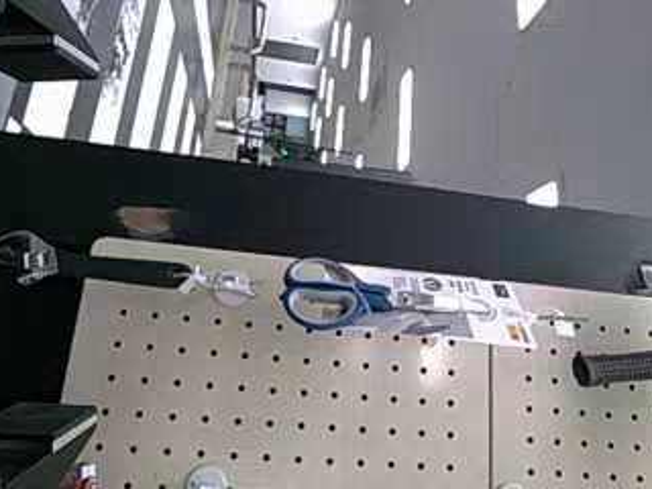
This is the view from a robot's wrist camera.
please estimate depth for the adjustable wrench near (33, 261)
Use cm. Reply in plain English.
Its depth is about 32.3 centimeters.
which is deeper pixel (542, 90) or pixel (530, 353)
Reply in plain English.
That's pixel (542, 90).
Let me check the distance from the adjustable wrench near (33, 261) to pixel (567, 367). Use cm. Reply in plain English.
Looks like 50.4 centimeters.
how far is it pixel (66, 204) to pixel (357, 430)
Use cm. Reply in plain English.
About 35.9 centimeters apart.
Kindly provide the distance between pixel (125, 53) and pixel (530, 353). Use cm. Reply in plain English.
My estimate is 233.9 centimeters.
